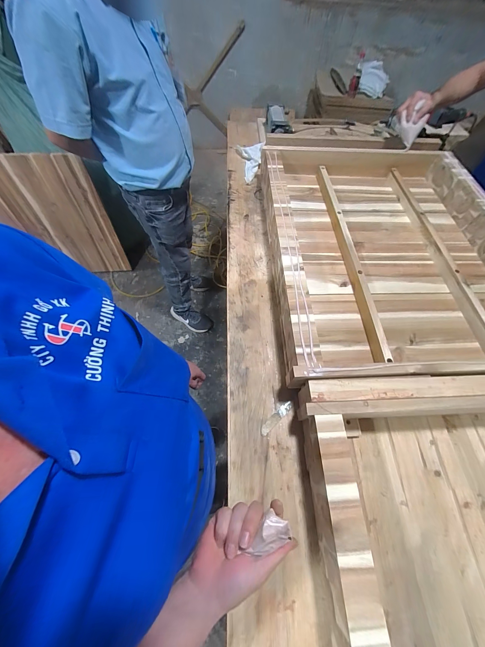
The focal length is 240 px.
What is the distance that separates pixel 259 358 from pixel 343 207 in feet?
2.049

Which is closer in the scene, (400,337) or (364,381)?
(364,381)

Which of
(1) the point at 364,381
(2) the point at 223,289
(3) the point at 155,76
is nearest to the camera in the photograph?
(1) the point at 364,381

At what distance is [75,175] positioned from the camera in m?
1.116

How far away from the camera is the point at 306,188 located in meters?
0.843

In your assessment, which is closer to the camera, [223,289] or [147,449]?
[147,449]

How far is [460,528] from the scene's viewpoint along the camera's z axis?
44.9 cm

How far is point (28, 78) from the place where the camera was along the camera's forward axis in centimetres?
52.6

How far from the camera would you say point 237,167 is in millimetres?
930

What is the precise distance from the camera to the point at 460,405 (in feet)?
1.447

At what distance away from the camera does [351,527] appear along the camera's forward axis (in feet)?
1.205

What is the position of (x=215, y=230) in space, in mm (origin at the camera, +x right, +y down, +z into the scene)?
(-209, -776, 1935)

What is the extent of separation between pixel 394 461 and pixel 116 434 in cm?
53.6

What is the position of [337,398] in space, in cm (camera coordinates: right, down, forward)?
(18.0, 13.7, 45.0)

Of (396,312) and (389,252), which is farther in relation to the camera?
(389,252)

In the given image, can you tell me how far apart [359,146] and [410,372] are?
86.6 centimetres

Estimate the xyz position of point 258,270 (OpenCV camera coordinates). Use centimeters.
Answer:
(5.0, -16.2, 70.9)

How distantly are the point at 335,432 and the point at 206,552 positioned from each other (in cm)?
24.9

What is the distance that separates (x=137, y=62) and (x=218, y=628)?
5.903ft

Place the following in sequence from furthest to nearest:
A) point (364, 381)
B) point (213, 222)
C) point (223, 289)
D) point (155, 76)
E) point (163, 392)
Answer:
point (213, 222)
point (223, 289)
point (155, 76)
point (364, 381)
point (163, 392)

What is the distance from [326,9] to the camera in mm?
1558

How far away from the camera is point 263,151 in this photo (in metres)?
0.795

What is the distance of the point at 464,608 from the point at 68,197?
182.4 cm
